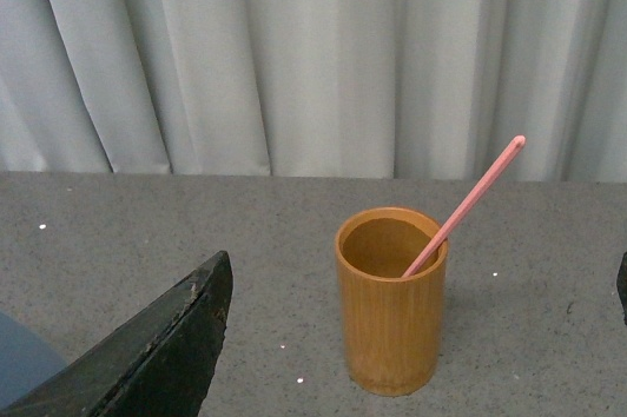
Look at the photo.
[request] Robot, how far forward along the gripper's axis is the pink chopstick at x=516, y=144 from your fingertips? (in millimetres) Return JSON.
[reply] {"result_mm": 186}
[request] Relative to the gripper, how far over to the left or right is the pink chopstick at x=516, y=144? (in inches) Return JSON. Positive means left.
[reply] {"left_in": -3}
